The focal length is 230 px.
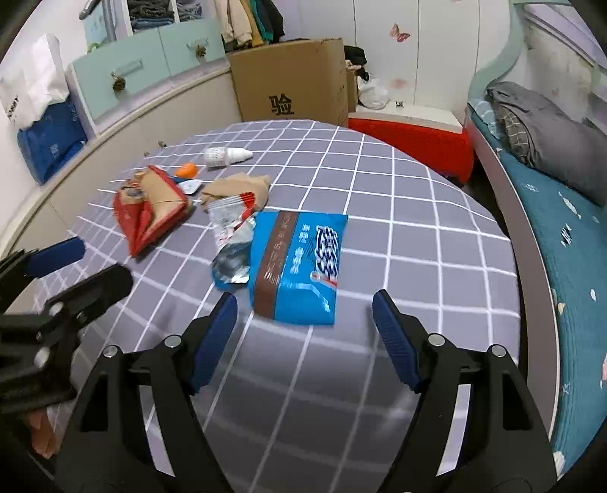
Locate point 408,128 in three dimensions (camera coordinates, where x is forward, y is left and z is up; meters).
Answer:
(1.117, -0.572, 0.587)

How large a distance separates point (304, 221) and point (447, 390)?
128 mm

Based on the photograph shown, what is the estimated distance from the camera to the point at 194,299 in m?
0.15

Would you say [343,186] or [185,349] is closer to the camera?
[185,349]

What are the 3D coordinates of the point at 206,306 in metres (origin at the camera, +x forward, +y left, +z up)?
(0.145, 0.068, -0.050)

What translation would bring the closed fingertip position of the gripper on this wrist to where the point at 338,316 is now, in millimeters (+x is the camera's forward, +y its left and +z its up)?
(5, -19, -13)

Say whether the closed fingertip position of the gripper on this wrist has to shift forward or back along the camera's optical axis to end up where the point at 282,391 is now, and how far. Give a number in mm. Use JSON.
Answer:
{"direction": "back", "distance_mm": 23}

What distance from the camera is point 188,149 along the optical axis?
0.33 meters

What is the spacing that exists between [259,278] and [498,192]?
44.24 inches

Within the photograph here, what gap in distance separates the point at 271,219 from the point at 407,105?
5.089 feet

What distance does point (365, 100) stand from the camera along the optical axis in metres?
1.20

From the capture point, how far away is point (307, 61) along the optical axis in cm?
72.1

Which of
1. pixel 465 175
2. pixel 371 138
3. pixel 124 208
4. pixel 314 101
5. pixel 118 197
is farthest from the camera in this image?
pixel 465 175

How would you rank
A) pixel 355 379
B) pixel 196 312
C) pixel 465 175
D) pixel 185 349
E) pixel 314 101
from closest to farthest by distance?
1. pixel 185 349
2. pixel 355 379
3. pixel 196 312
4. pixel 314 101
5. pixel 465 175

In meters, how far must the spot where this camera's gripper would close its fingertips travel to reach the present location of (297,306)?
0.007

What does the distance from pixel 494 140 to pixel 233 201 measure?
130.9 cm

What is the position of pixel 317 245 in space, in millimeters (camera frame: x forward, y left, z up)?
(145, -8, -7)

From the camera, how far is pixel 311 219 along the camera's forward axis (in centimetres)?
15.8

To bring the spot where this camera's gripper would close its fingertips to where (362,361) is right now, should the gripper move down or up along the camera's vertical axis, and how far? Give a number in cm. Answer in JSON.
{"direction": "down", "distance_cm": 3.5}

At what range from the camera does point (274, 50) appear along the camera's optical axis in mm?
709

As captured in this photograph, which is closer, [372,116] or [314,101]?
[314,101]

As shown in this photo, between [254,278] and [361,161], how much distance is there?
172 millimetres

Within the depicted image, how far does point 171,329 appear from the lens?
13.5 cm

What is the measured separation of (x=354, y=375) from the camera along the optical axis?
0.11 meters

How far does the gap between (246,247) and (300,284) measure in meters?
0.05

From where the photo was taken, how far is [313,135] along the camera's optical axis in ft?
0.96

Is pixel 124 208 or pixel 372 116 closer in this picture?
pixel 124 208
